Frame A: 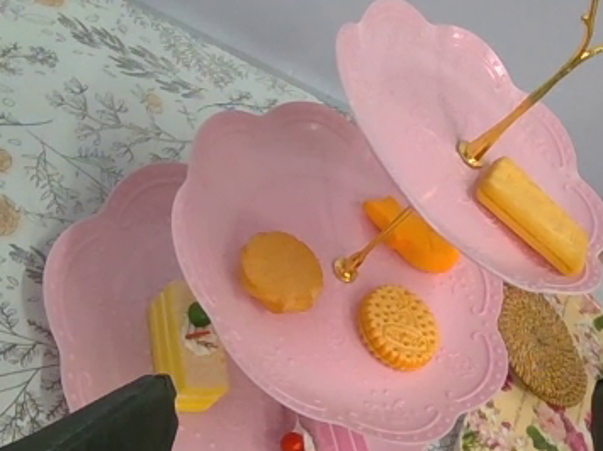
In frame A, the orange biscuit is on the right.
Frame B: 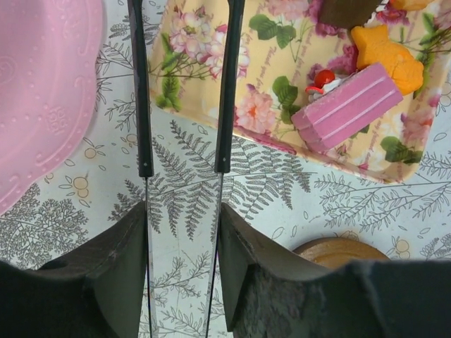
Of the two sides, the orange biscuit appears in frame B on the right.
